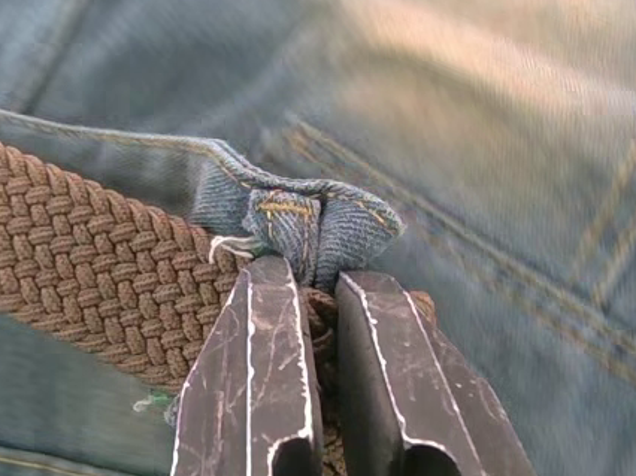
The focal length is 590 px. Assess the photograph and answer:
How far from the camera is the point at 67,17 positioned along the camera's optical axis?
0.184m

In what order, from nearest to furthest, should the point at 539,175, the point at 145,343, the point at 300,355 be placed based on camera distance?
the point at 300,355 < the point at 145,343 < the point at 539,175

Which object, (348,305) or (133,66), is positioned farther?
(133,66)

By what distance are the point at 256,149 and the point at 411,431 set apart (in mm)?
106

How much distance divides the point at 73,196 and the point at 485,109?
10.4cm

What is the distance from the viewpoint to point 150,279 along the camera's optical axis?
11.0 centimetres

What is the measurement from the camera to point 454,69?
0.159 m

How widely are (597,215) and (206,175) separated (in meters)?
0.090

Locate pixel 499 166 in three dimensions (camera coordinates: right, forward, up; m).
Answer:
(0.045, 0.148, 0.018)

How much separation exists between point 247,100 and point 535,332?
0.094 meters

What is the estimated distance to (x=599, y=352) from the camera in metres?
0.132

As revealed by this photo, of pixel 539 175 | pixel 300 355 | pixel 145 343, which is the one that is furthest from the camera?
pixel 539 175

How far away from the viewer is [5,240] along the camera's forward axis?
11.6 centimetres

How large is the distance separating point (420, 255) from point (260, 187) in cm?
5.0

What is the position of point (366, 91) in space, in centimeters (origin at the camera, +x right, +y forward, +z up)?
(1.3, 15.8, 4.0)

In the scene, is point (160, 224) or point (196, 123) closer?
point (160, 224)

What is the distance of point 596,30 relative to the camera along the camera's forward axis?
0.530 ft

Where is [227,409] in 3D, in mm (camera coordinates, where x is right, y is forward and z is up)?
(-10, 62, -18)

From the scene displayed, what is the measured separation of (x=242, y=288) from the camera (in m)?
0.082

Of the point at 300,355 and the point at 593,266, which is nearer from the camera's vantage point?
the point at 300,355

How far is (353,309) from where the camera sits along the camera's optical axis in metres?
0.082

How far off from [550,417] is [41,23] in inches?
7.34

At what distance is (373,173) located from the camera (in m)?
0.150
